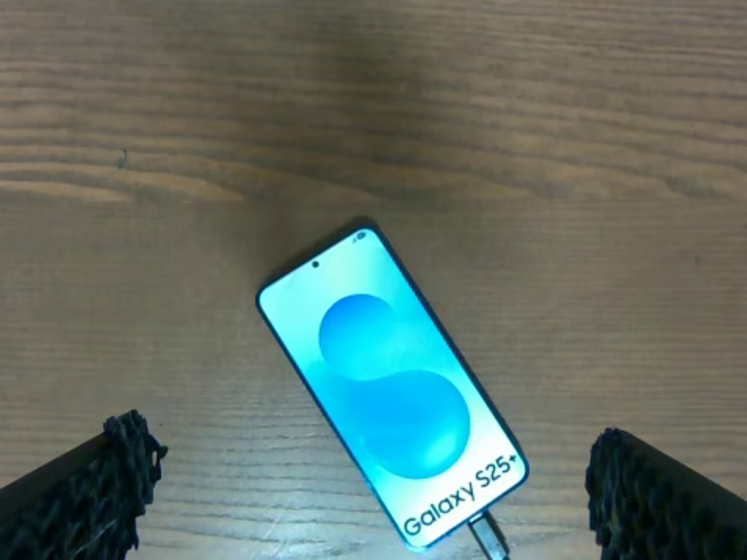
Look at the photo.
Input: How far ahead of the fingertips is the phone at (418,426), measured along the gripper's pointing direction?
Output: approx. 0.128 metres
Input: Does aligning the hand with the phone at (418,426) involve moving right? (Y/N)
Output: Y
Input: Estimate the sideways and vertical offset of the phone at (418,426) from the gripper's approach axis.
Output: right: 0.024 metres, down: 0.109 metres
